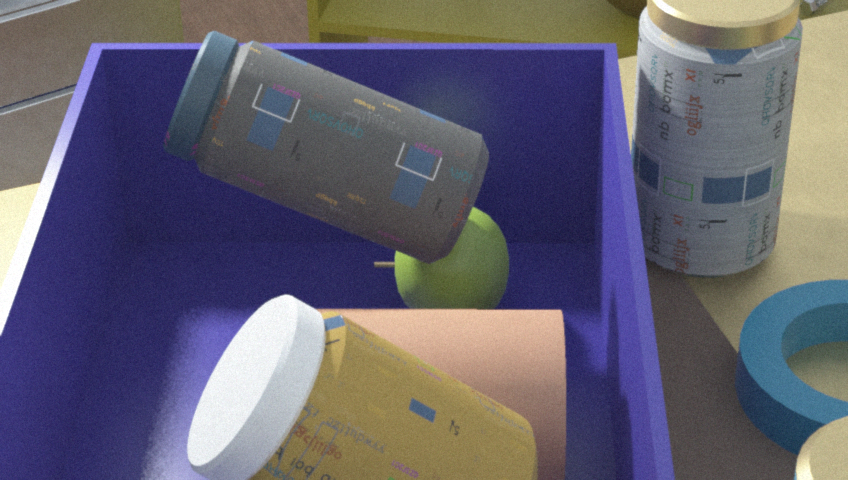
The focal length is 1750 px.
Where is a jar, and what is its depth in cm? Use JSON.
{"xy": [328, 147], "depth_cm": 77.3}
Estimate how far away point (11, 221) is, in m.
0.958
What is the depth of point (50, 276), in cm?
76.3
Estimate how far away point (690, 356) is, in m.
0.855
